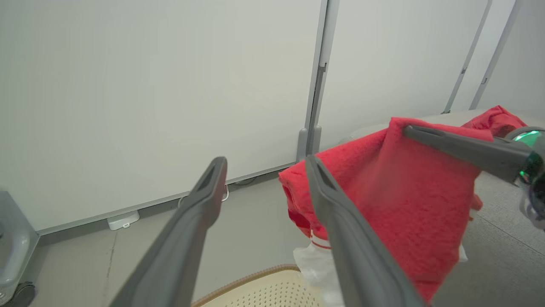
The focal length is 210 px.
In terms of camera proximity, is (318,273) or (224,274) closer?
(318,273)

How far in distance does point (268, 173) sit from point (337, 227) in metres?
0.942

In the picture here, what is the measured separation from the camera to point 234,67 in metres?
0.644

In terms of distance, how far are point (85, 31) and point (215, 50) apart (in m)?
0.298

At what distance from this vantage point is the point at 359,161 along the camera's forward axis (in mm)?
199

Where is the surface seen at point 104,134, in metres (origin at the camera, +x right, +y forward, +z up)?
(-0.457, 0.552, 0.034)

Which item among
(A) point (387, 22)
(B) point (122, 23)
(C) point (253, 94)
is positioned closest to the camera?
(B) point (122, 23)

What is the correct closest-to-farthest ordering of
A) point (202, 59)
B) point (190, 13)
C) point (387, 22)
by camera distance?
point (190, 13) → point (202, 59) → point (387, 22)

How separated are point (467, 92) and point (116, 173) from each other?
184.0 cm

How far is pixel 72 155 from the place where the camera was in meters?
0.537

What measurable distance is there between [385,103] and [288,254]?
2.880 feet

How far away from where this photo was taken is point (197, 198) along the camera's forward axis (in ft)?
0.257

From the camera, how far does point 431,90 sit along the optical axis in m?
1.185

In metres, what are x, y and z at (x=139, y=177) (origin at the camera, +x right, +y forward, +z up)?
(-0.421, 0.650, -0.097)

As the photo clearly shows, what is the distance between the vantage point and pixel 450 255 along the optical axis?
0.168 m

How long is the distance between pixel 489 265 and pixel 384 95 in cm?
86.8

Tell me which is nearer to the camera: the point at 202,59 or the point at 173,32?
the point at 173,32

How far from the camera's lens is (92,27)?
1.470ft

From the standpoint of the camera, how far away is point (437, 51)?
104.6 centimetres

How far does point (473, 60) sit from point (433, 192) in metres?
1.568

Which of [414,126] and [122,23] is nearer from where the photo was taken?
[414,126]

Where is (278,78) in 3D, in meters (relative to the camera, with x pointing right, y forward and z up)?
(0.022, 0.733, 0.241)

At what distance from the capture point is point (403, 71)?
100.5 centimetres
